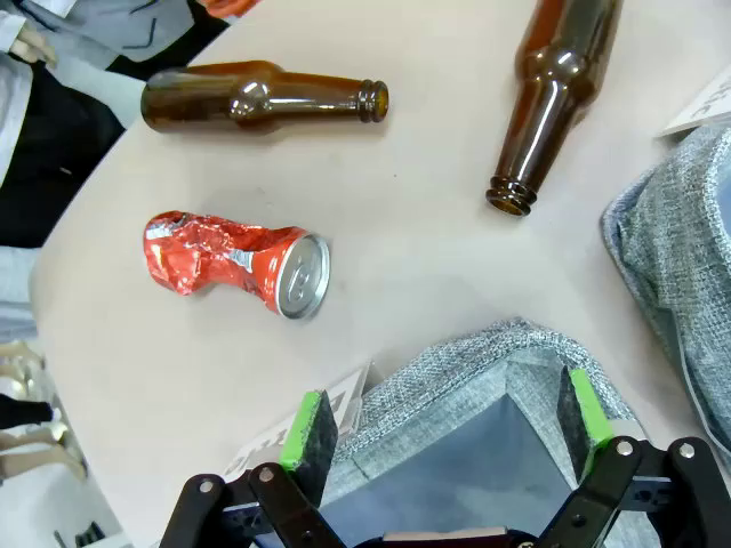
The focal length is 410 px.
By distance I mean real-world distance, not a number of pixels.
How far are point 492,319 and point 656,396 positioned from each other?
11.6 cm

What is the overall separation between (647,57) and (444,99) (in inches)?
6.14

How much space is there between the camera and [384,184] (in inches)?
10.23

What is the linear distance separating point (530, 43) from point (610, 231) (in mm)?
118

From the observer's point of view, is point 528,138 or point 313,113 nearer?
point 528,138

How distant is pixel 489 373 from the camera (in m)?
0.22

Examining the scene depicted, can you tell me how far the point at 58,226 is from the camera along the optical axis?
0.36 m

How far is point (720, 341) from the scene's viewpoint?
11.9 cm

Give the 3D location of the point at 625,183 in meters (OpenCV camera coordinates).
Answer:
(0.160, -0.060, 0.216)

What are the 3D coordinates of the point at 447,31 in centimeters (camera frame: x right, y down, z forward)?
(5.9, -17.9, 25.6)

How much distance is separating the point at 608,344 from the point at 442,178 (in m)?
0.14

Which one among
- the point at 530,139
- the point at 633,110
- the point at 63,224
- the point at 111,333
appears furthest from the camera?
the point at 63,224

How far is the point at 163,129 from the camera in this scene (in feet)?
0.96

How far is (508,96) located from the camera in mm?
240

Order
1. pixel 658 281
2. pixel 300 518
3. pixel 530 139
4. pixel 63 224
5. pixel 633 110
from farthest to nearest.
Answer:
pixel 63 224 > pixel 633 110 > pixel 530 139 > pixel 658 281 > pixel 300 518

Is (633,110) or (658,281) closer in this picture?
(658,281)

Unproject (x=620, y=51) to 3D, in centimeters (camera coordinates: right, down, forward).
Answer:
(17.9, -16.0, 21.8)

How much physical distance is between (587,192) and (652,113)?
8.0cm

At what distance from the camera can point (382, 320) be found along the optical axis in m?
0.25

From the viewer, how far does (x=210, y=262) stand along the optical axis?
0.817 feet

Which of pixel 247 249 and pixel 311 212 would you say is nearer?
pixel 247 249

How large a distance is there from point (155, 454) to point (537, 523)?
29.6cm

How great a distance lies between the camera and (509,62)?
24.2 cm
